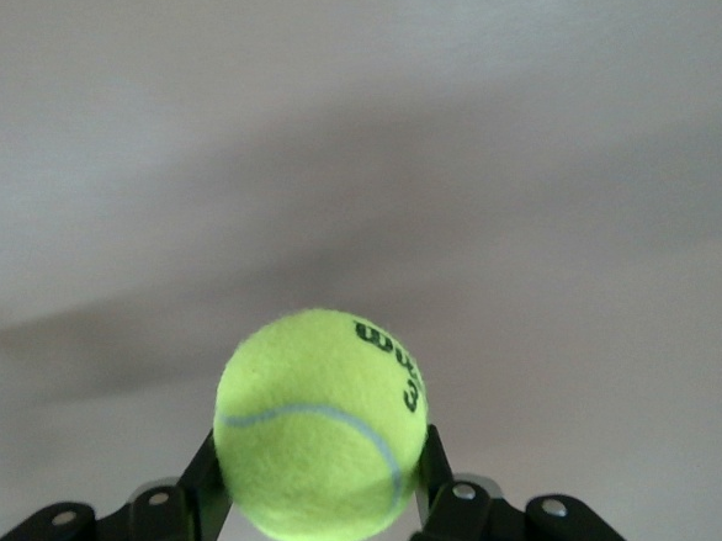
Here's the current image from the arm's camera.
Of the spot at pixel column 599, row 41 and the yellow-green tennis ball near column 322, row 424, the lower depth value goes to the yellow-green tennis ball near column 322, row 424.
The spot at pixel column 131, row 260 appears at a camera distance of 0.343 m.
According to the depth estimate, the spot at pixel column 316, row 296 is 0.331 m from the camera.
